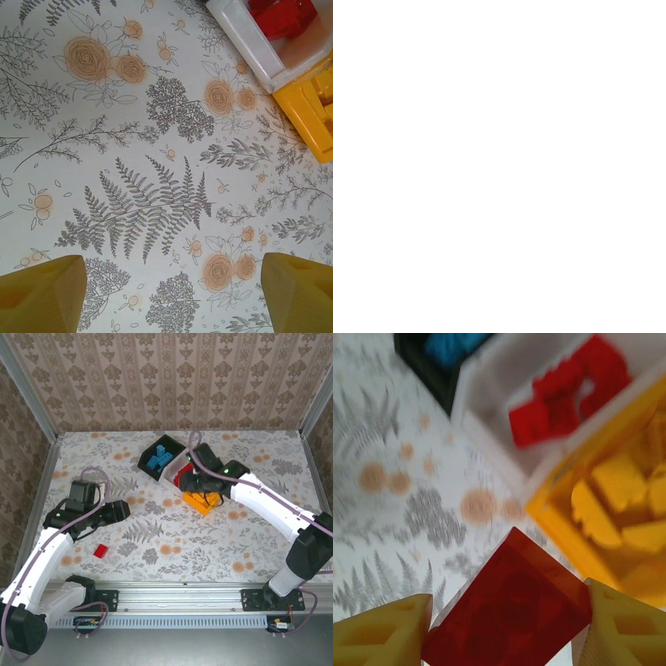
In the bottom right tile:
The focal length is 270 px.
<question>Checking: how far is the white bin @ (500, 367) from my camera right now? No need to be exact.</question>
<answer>It's roughly 251 millimetres from the lens.</answer>
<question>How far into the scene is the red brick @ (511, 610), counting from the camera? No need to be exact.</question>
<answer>I'd estimate 80 millimetres.</answer>
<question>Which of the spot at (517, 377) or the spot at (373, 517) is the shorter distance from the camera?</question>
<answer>Looks like the spot at (517, 377).</answer>
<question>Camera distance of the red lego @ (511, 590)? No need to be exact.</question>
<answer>Roughly 80 millimetres from the viewpoint.</answer>
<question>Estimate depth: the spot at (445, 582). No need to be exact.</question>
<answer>I'd estimate 299 millimetres.</answer>
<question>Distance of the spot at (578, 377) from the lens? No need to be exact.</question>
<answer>Depth: 263 millimetres.</answer>
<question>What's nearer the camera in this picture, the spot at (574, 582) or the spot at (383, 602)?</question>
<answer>The spot at (574, 582) is in front.</answer>
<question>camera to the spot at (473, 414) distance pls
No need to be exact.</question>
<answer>Depth: 269 millimetres.</answer>
